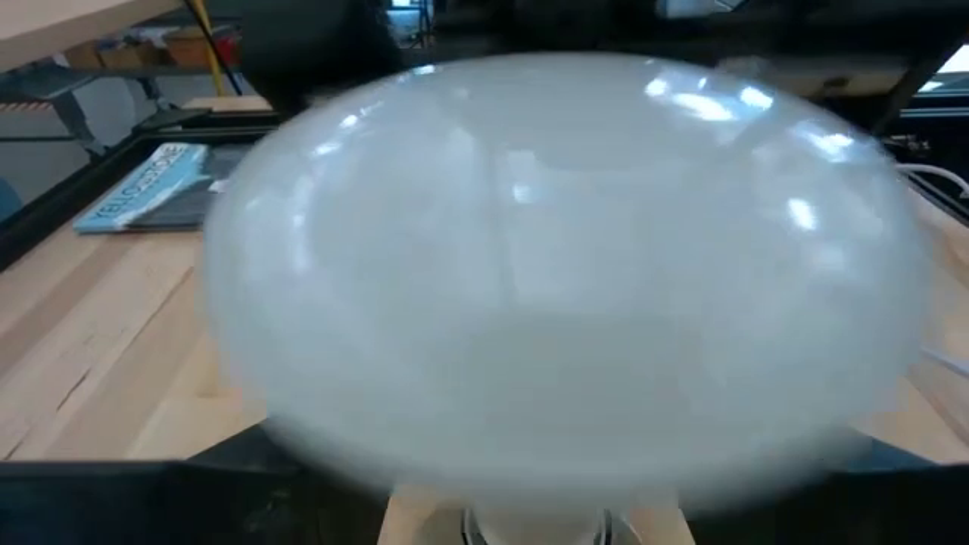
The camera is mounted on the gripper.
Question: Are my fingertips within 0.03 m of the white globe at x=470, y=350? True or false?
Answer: False

